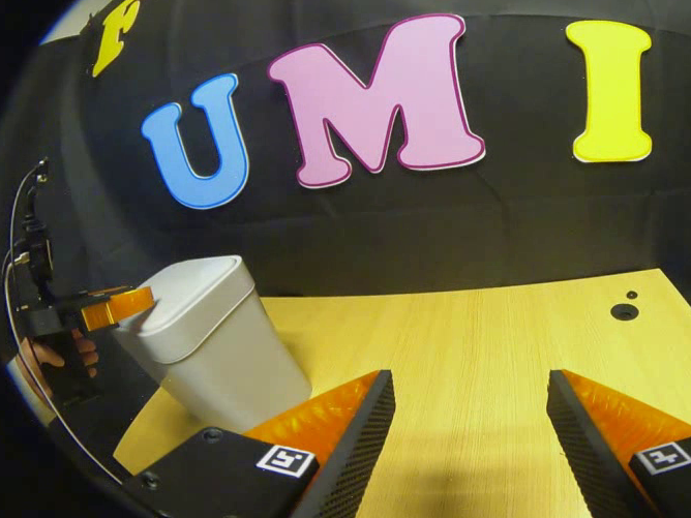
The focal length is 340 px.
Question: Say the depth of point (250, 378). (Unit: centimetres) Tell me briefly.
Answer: From the lens, point (250, 378) is about 45 centimetres away.

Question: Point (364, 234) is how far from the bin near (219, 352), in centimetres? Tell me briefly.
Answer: The bin near (219, 352) and point (364, 234) are 41 centimetres apart.

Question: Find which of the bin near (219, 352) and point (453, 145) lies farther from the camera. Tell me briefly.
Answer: Between the bin near (219, 352) and point (453, 145), the more distant from the lens is point (453, 145).

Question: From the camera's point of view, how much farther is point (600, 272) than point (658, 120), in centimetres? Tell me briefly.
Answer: The range offset of point (600, 272) beyond point (658, 120) is 22 centimetres.

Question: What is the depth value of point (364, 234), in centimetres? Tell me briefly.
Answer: The camera is separated from point (364, 234) by 69 centimetres.

